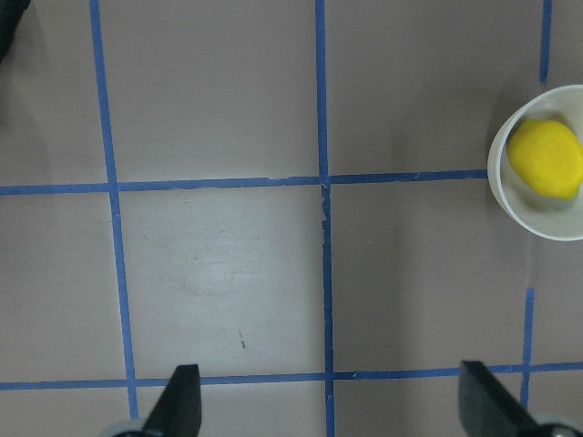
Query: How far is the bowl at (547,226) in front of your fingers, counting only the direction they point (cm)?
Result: Moving straight along its axis, the tool tip reaches the level of the bowl at (547,226) after 29.7 cm.
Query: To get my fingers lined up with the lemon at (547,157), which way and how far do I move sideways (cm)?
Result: The left-right offset of the lemon at (547,157) with respect to the end effector is 23.9 cm to the right.
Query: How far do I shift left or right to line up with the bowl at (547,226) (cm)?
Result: To line the gripper up with the bowl at (547,226), it needs to move 25.6 cm to the right.
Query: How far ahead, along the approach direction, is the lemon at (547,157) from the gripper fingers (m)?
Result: The forward distance from the fingertips along the tool axis to the lemon at (547,157) is 0.276 m.
